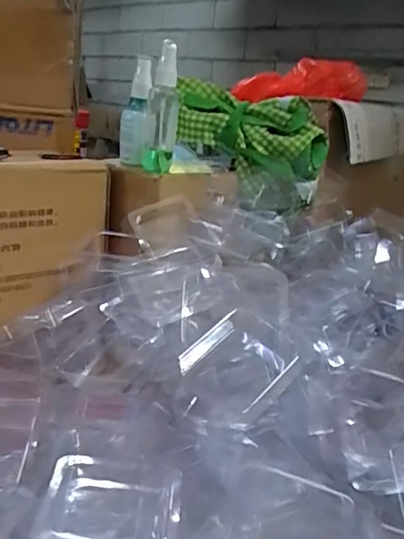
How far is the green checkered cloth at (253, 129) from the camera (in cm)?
68.3
